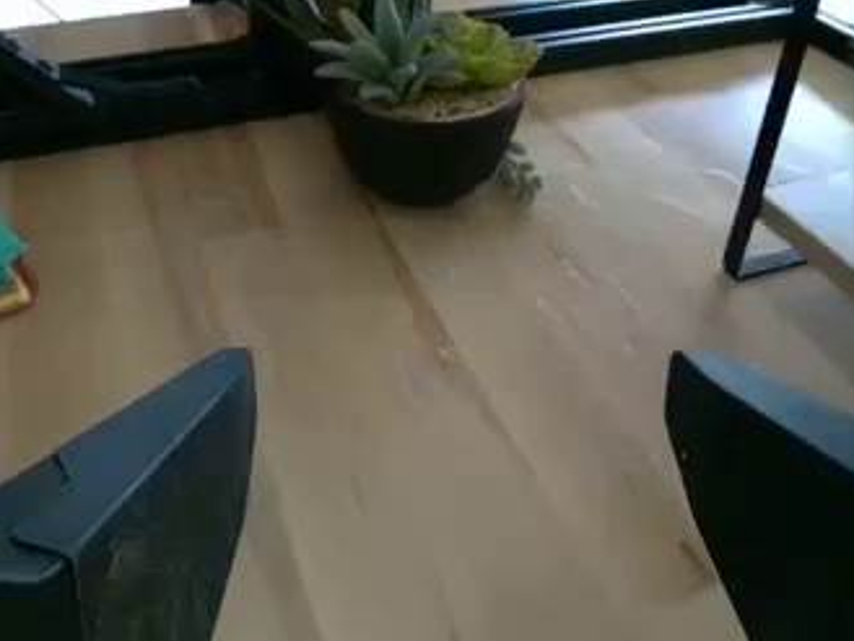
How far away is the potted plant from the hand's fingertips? 29.0 centimeters.
